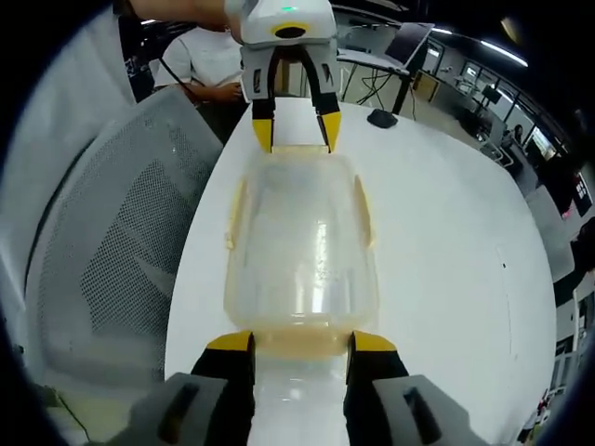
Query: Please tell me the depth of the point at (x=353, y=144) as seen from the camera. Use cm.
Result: 35.3
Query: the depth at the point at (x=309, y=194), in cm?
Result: 23.0
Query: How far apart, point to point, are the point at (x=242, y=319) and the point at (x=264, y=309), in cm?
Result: 2.6
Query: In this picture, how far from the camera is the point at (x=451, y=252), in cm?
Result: 24.9
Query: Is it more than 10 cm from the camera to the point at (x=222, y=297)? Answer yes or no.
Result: yes
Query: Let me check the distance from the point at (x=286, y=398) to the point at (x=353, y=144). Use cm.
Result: 42.6
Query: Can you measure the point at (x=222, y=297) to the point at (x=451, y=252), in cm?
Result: 34.0
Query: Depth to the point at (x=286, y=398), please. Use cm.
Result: 15.3
